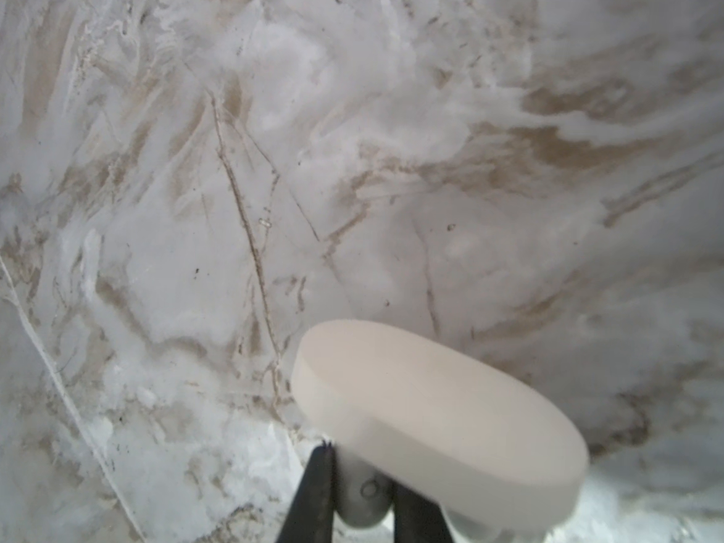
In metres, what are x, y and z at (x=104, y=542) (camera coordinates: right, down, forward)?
(-0.119, 0.115, 0.204)

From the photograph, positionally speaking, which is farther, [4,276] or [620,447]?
[4,276]

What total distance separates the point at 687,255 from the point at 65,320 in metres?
0.240

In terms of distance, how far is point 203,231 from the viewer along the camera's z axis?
154 mm

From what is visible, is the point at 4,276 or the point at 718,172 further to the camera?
the point at 4,276

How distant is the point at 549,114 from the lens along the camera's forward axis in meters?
0.100

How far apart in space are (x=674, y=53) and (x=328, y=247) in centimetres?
9.9

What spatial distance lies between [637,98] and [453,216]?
0.050 metres

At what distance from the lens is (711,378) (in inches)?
3.68

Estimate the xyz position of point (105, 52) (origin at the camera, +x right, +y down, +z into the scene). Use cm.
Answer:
(-10.8, -8.6, 16.7)

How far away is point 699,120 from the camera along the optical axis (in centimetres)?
8.7

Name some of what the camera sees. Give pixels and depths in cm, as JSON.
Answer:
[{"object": "white earbud", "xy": [360, 499], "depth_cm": 9.1}]

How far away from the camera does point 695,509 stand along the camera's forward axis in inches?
3.87

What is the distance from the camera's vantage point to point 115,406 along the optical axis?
19.0 cm

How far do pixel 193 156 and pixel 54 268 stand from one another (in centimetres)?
10.4

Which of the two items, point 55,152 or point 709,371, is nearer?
point 709,371

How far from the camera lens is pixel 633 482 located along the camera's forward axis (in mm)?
103

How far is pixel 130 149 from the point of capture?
6.56 inches
